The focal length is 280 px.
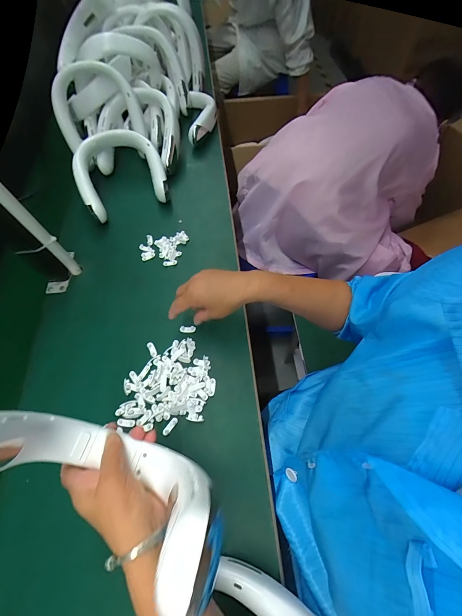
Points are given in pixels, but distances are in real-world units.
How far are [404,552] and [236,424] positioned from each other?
25.7 cm

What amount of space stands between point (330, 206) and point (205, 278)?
0.48 m

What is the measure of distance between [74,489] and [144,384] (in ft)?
0.63

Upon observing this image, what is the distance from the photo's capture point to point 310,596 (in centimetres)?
34.1

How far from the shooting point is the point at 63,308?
577 millimetres

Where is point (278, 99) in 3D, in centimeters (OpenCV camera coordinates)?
(24.0, -106.1, 143.5)

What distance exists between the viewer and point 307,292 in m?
0.41

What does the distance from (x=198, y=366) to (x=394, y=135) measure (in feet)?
2.81

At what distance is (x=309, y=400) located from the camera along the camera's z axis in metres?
0.47

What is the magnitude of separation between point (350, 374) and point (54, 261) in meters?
0.55

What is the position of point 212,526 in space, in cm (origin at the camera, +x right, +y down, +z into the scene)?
(-1.1, 12.7, 16.4)

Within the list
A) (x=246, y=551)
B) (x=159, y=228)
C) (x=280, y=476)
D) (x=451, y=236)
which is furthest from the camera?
(x=451, y=236)

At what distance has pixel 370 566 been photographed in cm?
21.6

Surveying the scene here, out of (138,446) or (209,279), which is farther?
(209,279)

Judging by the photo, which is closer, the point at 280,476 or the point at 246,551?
the point at 246,551

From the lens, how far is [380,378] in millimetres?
276

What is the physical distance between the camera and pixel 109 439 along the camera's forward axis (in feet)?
0.99

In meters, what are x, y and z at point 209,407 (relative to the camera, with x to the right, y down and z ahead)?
(-0.033, 0.155, 0.438)

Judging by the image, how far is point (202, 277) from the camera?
0.41m

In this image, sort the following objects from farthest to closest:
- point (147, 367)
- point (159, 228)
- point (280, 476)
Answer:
point (159, 228)
point (147, 367)
point (280, 476)

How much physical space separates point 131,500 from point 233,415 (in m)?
0.20

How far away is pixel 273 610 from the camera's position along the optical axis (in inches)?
11.68

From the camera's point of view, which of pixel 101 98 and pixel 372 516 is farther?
pixel 101 98
